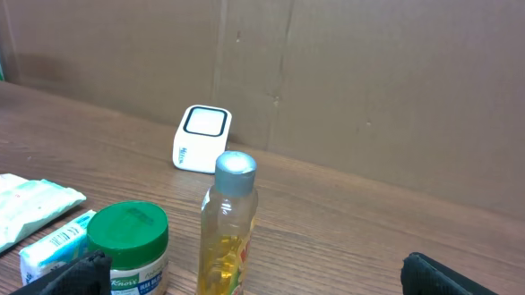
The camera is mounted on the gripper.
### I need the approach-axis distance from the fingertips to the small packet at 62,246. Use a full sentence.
The remaining forward travel before the fingers are even with the small packet at 62,246 is 13.0 centimetres.

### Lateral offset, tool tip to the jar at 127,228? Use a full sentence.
Measured left/right from the fingertips, the jar at 127,228 sits 11.7 centimetres to the left.

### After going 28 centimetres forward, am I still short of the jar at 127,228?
no

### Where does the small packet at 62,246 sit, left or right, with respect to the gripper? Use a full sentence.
In this image, the small packet at 62,246 sits on the gripper's left.

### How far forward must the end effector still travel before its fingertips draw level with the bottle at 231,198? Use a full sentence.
Moving straight along its axis, the tool tip reaches the level of the bottle at 231,198 after 11.3 centimetres.

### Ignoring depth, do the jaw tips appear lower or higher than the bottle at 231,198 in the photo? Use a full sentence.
The jaw tips are lower in the photo.

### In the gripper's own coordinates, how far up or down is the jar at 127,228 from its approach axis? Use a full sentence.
The up/down move of the end effector in its own frame that lines it up with the jar at 127,228 is 8.5 centimetres down.

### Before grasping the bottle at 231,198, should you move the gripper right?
no

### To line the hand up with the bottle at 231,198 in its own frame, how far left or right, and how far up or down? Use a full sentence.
The in-plane displacement from the gripper axis to the bottle at 231,198 amounts to 2.4 centimetres to the left and 4.5 centimetres down.

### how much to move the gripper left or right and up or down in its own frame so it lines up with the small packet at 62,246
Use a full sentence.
The sideways and vertical offset from the gripper's axis to the small packet at 62,246 is 18.2 centimetres to the left and 10.8 centimetres down.

